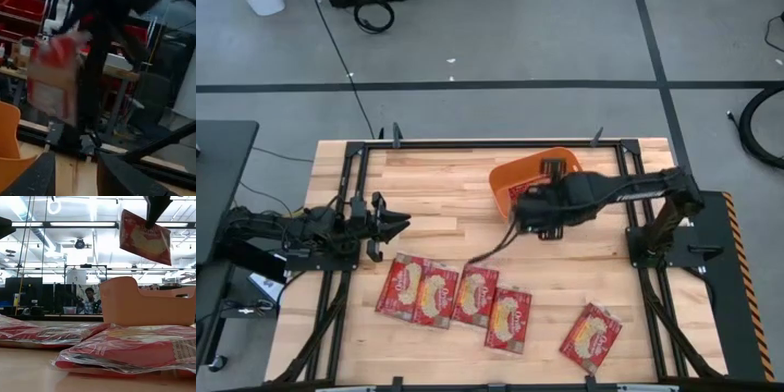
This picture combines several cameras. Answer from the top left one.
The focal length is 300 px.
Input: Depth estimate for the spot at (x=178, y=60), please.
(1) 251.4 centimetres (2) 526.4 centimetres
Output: 2
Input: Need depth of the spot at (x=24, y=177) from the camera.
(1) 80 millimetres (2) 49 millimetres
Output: 1
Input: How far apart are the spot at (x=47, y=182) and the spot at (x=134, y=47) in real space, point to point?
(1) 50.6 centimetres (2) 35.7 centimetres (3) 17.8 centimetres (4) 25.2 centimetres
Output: 2
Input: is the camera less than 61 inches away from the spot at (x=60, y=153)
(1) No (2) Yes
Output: 2
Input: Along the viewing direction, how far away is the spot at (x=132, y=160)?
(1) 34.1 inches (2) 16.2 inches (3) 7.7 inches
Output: 1
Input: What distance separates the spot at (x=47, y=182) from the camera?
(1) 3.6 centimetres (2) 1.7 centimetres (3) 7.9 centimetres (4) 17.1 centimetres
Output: 3
